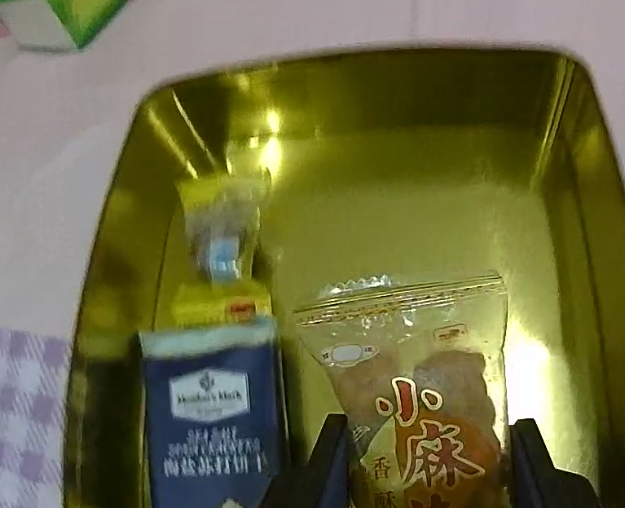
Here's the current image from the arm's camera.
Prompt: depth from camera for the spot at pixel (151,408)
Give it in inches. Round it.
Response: about 7 inches

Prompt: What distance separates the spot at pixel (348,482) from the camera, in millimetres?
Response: about 102 millimetres

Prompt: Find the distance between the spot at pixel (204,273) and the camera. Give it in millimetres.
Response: about 180 millimetres

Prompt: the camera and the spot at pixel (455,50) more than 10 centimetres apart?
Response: yes

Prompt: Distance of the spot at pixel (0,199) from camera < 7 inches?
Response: no

